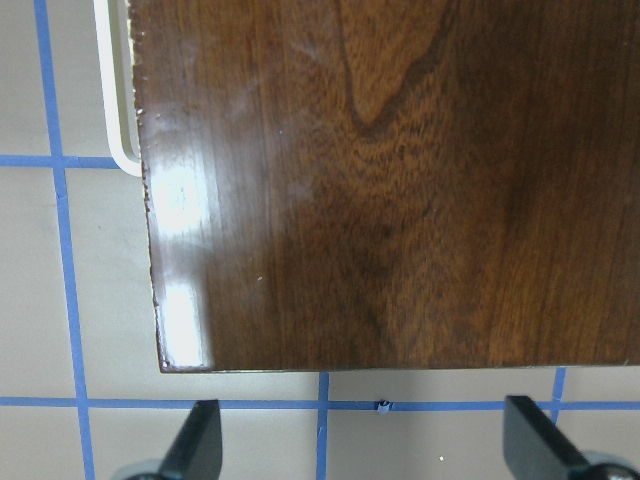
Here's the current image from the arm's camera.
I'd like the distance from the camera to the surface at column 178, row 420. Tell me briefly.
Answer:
Close to 48.1 cm.
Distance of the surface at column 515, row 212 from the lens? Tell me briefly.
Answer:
About 22.5 cm.
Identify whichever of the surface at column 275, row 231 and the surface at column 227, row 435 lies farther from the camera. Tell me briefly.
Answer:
The surface at column 227, row 435, by depth.
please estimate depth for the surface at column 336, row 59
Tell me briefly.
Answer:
I'd say 20.0 cm.
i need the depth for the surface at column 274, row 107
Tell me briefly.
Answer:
Looks like 20.3 cm.
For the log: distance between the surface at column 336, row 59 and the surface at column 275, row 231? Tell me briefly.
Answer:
~8.1 cm
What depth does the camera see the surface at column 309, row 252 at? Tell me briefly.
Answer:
Maybe 22.2 cm.
